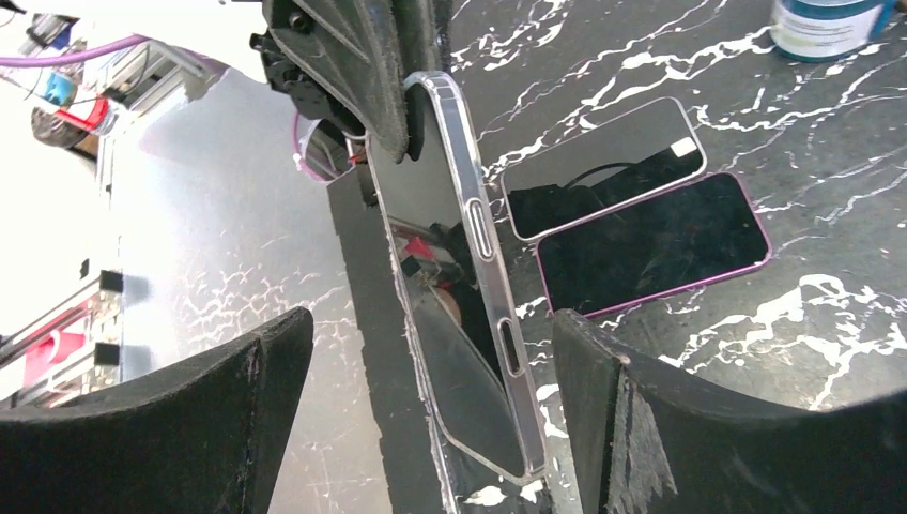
How far ahead, along the approach direction, is the round blue-and-white tin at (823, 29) from the gripper fingers? I need it in cm. Tell me briefly.
Answer: Around 21.1 cm forward.
Should the end effector go left or right so it's aligned with the round blue-and-white tin? Answer in a sentence.
Answer: For the round blue-and-white tin, it's right.
